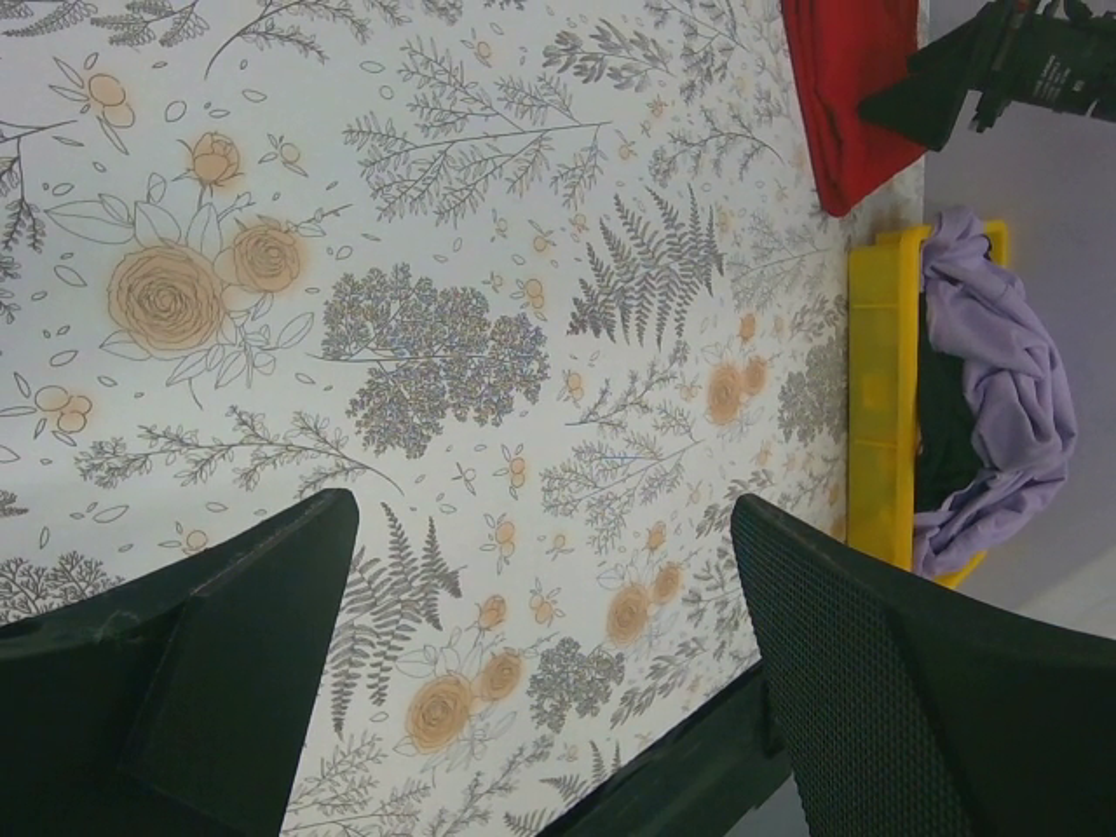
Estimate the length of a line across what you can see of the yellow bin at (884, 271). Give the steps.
Real size ≈ 5.7 cm
Opposite edges: (850, 393), (916, 397)
Size in the image = √((916 − 850)² + (397 − 393)²) = 66 px
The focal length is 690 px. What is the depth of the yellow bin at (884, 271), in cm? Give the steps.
Distance = focal length × real size / size in the image = 690 × 5.7 / 66 = 59.6 cm
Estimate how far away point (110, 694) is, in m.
0.068
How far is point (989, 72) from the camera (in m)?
0.505
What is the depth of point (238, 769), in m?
0.096
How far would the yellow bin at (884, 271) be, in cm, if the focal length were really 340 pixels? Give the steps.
Distance = focal length × real size / size in the image = 340 × 5.7 / 66 = 29.4 cm
